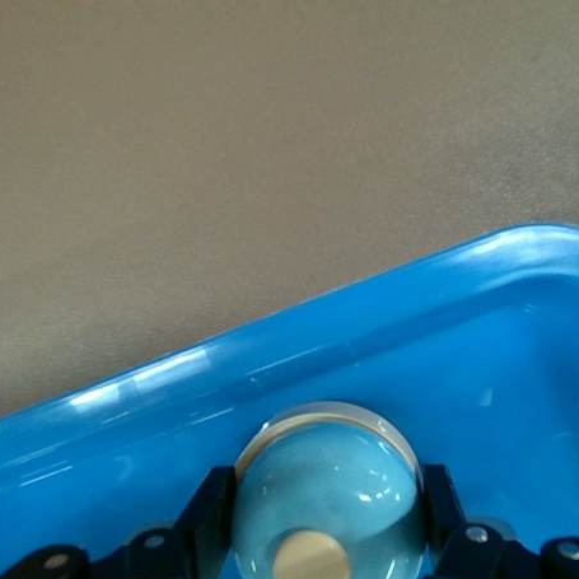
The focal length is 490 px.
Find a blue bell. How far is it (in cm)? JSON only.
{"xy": [326, 503], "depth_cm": 12.8}
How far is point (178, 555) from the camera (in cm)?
10.7
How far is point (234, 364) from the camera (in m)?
0.135
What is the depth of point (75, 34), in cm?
16.4
